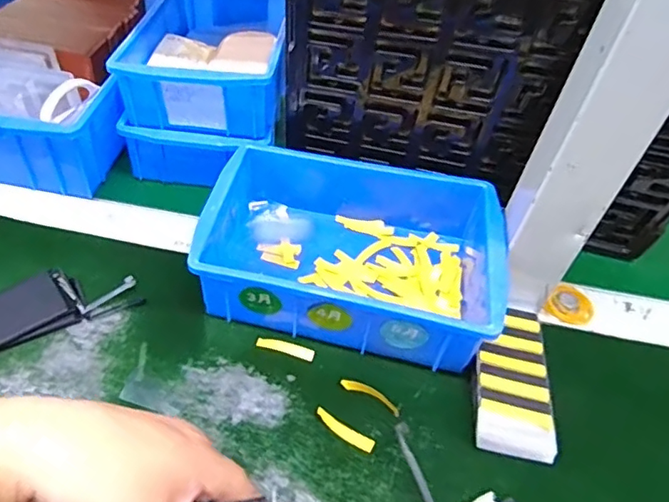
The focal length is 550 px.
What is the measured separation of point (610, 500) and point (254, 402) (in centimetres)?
20.8

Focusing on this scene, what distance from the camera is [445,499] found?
332mm

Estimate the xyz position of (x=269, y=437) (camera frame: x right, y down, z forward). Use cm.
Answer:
(-4.2, 11.1, 34.4)

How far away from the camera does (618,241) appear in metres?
0.463

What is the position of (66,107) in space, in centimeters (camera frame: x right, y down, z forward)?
(-23.7, -12.7, 44.2)

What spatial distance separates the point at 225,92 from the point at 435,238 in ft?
0.662

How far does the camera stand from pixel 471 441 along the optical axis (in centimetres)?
36.0

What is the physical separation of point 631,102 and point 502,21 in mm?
85

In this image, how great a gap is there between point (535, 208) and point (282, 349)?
0.611ft

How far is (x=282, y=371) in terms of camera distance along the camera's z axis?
0.375 m

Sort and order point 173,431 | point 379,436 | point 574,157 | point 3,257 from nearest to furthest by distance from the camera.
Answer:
1. point 173,431
2. point 574,157
3. point 379,436
4. point 3,257

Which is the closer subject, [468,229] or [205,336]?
[205,336]

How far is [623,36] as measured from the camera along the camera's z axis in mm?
270

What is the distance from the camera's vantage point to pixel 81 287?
0.389 metres

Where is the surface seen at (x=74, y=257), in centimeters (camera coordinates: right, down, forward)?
(-20.4, 0.5, 40.5)

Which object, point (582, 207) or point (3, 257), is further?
point (3, 257)

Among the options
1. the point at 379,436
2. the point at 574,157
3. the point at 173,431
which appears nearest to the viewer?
the point at 173,431

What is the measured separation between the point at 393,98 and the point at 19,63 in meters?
0.340

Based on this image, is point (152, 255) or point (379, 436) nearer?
point (379, 436)

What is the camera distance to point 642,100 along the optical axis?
29.4 centimetres

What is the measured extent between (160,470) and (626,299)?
1.208 feet

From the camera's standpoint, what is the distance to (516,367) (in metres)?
0.375

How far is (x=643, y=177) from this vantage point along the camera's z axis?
409 mm
